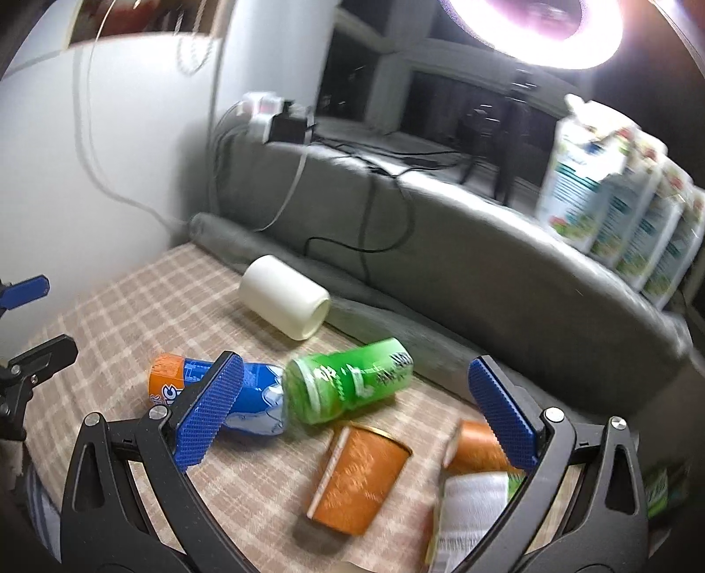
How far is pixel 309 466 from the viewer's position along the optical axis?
199mm

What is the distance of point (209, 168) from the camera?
43.1 centimetres

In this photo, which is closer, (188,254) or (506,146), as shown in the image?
(506,146)

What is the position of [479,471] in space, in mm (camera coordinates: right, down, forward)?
(111, 171, 176)

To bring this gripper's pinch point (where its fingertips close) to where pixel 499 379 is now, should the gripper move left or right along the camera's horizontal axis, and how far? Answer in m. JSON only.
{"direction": "right", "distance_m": 0.052}

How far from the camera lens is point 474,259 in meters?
0.267

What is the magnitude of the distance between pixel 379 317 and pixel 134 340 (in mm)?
308

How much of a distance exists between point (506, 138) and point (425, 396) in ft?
1.080

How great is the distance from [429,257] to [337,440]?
20.9 cm

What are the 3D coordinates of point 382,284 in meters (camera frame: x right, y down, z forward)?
(0.035, 0.008, 0.340)

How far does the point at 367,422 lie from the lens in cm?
24.9

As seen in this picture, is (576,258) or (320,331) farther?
(320,331)

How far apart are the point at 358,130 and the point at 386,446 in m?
0.999

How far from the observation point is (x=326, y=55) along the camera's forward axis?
1.718ft

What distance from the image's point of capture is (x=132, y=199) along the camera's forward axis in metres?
0.338

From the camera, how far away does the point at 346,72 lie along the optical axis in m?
0.781

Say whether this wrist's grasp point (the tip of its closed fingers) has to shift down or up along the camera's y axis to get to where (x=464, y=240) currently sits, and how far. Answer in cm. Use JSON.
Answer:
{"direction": "up", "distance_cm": 7.5}

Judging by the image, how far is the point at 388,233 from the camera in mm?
306

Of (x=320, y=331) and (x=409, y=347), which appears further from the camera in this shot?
(x=320, y=331)

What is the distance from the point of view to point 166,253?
15.51 inches

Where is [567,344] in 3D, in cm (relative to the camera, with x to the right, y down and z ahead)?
(24.8, 7.7, 23.7)

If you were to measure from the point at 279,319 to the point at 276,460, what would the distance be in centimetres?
15.4

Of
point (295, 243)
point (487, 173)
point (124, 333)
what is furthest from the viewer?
point (295, 243)

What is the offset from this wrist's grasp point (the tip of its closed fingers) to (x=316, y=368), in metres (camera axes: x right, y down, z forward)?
(-0.033, 0.040, 0.091)

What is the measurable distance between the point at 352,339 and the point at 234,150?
0.355 m

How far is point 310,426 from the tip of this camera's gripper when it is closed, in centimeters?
15.6

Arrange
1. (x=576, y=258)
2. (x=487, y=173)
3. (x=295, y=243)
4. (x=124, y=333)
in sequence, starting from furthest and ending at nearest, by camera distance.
(x=295, y=243) → (x=487, y=173) → (x=124, y=333) → (x=576, y=258)
